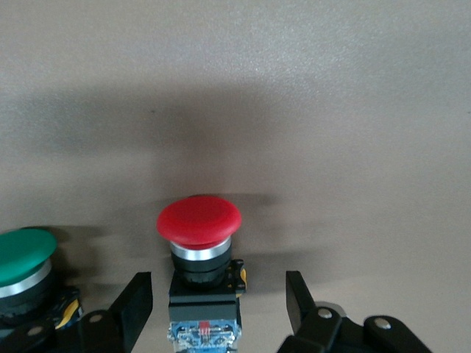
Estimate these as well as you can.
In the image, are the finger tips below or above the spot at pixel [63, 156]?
Below.
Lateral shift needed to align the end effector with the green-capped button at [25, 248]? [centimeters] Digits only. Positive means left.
+9
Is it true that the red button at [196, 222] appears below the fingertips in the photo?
No.
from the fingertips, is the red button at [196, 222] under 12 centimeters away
Yes.
